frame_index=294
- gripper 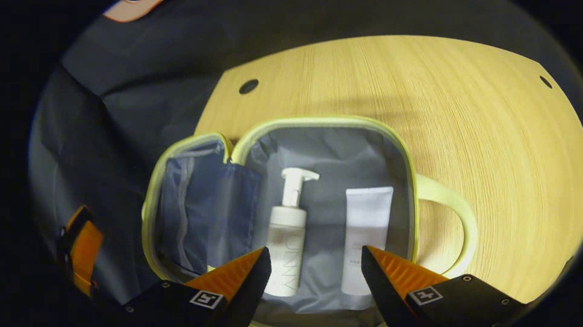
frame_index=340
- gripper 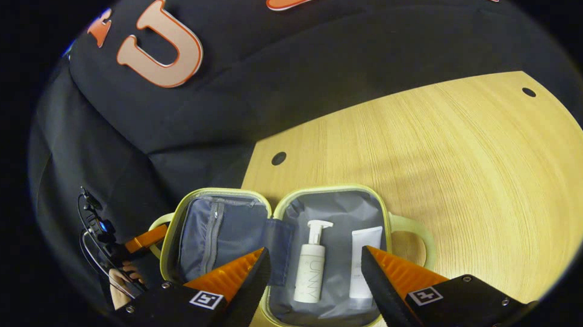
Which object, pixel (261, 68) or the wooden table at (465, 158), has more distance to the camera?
pixel (261, 68)
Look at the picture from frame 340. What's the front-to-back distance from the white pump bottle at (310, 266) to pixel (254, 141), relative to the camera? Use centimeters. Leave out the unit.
43.9
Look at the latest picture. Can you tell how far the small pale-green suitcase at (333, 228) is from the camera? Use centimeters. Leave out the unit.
33.6
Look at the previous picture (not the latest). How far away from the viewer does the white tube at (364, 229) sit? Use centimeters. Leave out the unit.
19.0
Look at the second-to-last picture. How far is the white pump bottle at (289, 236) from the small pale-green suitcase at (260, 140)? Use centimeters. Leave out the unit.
15.4
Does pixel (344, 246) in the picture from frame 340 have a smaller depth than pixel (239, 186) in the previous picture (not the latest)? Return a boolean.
False
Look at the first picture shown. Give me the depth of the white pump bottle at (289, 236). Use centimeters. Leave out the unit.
19.8
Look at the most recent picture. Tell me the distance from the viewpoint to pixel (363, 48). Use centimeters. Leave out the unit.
35.2
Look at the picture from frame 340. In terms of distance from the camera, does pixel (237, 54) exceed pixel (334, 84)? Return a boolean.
False
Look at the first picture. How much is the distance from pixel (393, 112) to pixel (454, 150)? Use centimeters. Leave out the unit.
12.1
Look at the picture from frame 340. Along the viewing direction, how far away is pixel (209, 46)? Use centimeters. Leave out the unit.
34.5
